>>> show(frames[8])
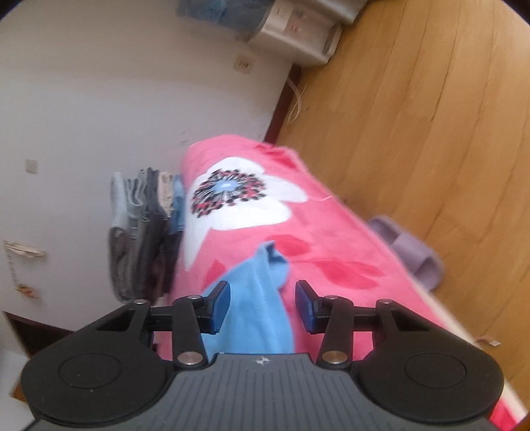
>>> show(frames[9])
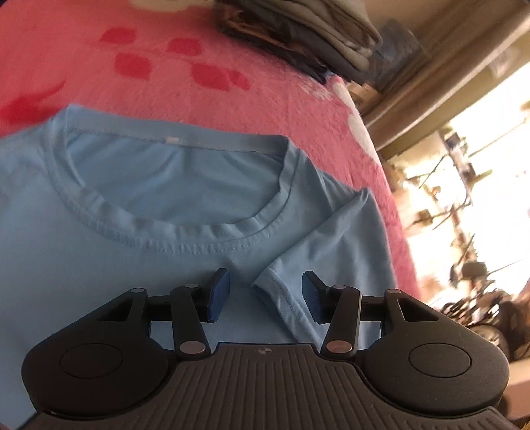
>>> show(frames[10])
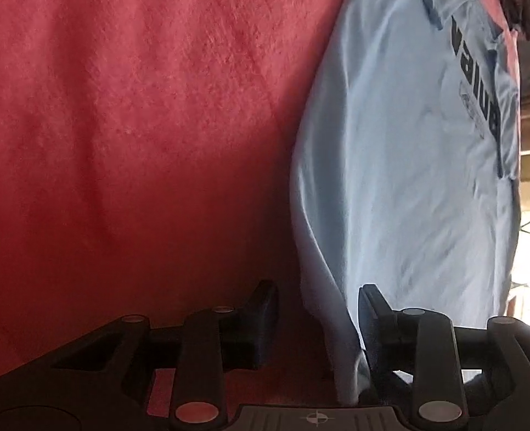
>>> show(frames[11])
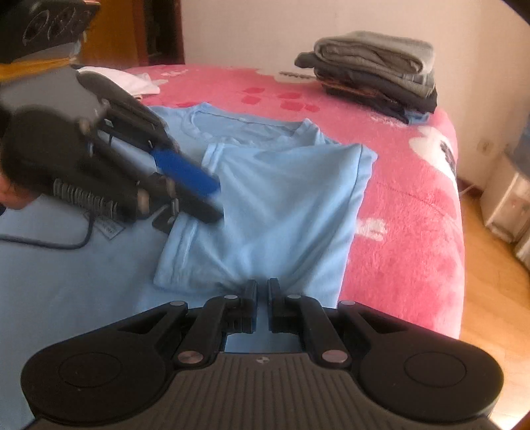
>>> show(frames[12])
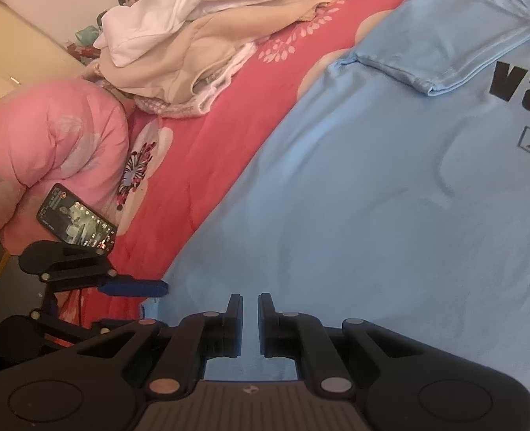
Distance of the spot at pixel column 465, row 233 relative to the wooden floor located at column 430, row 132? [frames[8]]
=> roughly 281 mm
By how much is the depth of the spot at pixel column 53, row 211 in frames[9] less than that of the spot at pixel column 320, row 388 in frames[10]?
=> 88 mm
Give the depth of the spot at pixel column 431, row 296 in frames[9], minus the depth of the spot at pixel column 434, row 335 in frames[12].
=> 1271 mm
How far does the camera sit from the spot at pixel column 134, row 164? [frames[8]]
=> roughly 1200 mm
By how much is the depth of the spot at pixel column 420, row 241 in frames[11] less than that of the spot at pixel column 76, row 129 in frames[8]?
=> 777 mm
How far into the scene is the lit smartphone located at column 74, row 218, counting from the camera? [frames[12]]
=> roughly 408 mm
